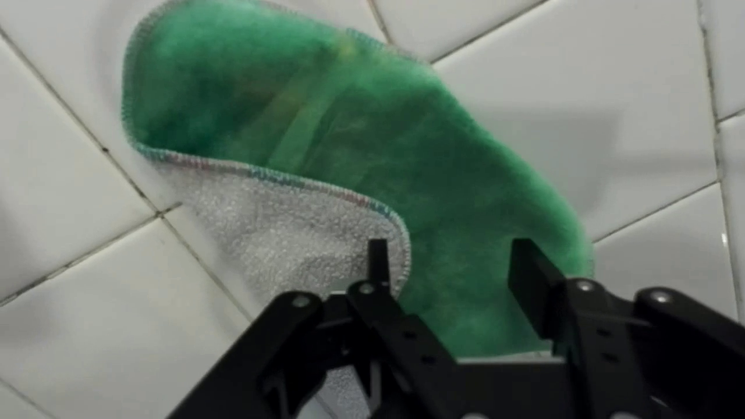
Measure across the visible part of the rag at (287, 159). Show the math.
Physical size ~ 19.4 cm
Endpoints: (121, 106), (591, 257)
Size in pixels = sqrt((591 - 121)**2 + (257 - 106)**2) = 494 px
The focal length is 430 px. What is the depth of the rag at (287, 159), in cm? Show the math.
Depth = focal length * physical size / size in pixels = 430 * 19.4 / 494 = 16.9 cm
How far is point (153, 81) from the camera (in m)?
0.142
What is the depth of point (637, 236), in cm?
20.7
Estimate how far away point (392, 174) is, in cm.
17.0
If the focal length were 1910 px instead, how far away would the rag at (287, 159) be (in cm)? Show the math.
Depth = focal length * physical size / size in pixels = 1910 * 19.4 / 494 = 75.0 cm
